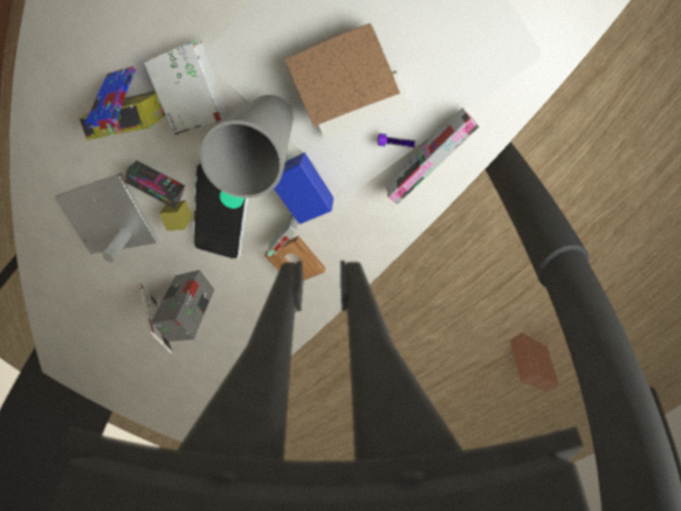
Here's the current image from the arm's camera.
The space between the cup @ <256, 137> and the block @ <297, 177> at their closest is 2.6 cm.
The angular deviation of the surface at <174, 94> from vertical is 90 deg.
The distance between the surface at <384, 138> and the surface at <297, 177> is 10.6 cm.
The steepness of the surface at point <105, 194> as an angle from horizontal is 0 deg.
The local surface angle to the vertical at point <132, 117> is 90 deg.
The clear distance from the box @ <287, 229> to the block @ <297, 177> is 0.9 cm.
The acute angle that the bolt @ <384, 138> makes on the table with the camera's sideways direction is 5 deg.
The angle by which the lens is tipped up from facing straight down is 41 deg.
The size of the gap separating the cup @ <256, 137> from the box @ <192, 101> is 2.1 cm.
